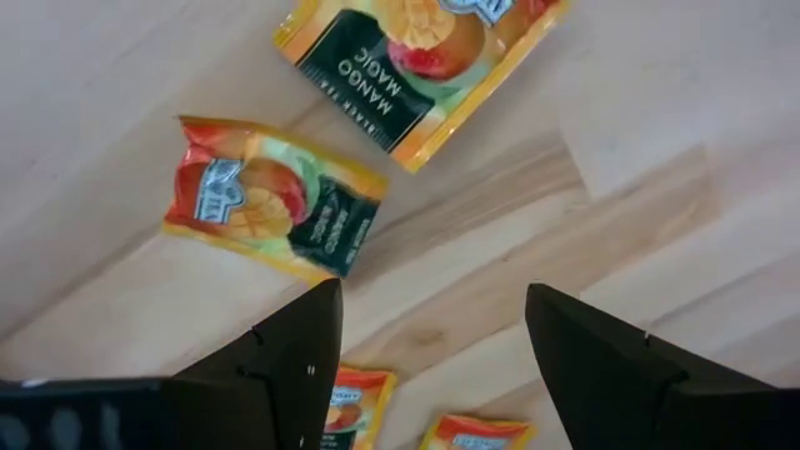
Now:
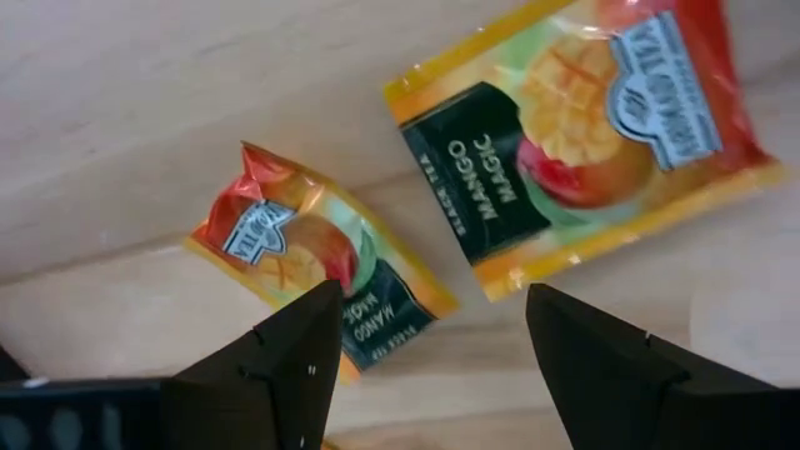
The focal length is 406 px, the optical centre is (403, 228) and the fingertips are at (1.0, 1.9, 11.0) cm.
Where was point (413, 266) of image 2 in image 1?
[347, 168]
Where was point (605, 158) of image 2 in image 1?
[449, 33]
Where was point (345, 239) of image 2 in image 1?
[288, 168]
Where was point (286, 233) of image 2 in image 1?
[241, 181]
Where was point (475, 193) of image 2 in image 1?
[370, 96]
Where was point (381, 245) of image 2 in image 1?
[317, 161]
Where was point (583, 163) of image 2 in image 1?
[436, 43]
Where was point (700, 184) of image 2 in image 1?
[519, 29]
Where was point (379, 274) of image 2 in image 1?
[324, 187]
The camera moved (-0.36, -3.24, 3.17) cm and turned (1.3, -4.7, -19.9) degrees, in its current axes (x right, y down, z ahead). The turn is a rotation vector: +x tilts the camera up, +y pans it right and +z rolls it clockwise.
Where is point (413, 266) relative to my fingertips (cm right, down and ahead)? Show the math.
Same point in image 1: (347, 168)
Lens distortion: small
With the camera's turn undone = (347, 168) rotated by (-1.3, 4.7, 19.9) degrees = (402, 168)
Shift in y = 168 − 266 = -98 px
Pixels from centre = 168 − 228 = -60 px
Depth = (focal length × move down − pixels from centre × move ahead) ÷ shift = (406 × (-3.24) − (-60) × 3.17) ÷ (-98) = (-1315.44 − (-190.2)) ÷ (-98) = -1125.24 ÷ (-98) = 11.5 cm
Right of the camera = (x − centre x) × depth ÷ focal length = (413 − 403) × 11.5 ÷ 406 = 0.3 cm
Down from the camera = (y − centre y) × depth ÷ focal length = (266 − 228) × 11.5 ÷ 406 = 1.1 cm
Offset = (right, down, depth) − fingertips = (0.3, 1.1, 11.5) − (1.0, 1.9, 11.0) = (-0.7, -0.8, 0.5) cm
Would the fingertips close on that exact spot? maybe
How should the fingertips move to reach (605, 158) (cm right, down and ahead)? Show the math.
Same point in image 1: (449, 33)
Lens distortion: small
With the camera's turn undone = (449, 33) rotated by (-1.3, 4.7, 19.9) degrees = (545, 74)
Shift in y = 74 − 158 = -84 px
Pixels from centre = 74 − 228 = -154 px
Depth = (focal length × move down − pixels from centre × move ahead) ÷ shift = (406 × (-3.24) − (-154) × 3.17) ÷ (-84) = (-1315.44 − (-488.18)) ÷ (-84) = -827.26 ÷ (-84) = 9.8 cm
Right of the camera = (x − centre x) × depth ÷ focal length = (605 − 403) × 9.8 ÷ 406 = 4.9 cm
Down from the camera = (y − centre y) × depth ÷ focal length = (158 − 228) × 9.8 ÷ 406 = -1.7 cm
Offset = (right, down, depth) − fingertips = (4.9, -1.7, 9.8) − (1.0, 1.9, 11.0) = (3.9, -3.6, -1.2) cm
Would the fingertips close on that exact spot? no
